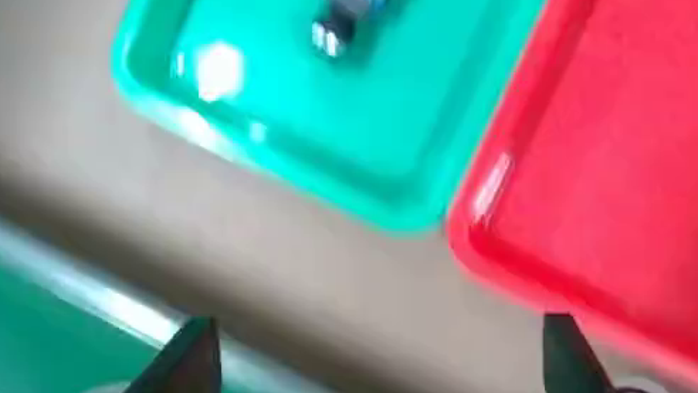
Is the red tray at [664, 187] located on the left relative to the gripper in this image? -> No
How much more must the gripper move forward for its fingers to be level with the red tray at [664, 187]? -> Looks like 0.210 metres.
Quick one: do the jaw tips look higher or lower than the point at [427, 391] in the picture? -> The jaw tips are higher in the picture.
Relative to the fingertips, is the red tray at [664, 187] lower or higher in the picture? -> In the picture, the red tray at [664, 187] appears higher than the fingertips.
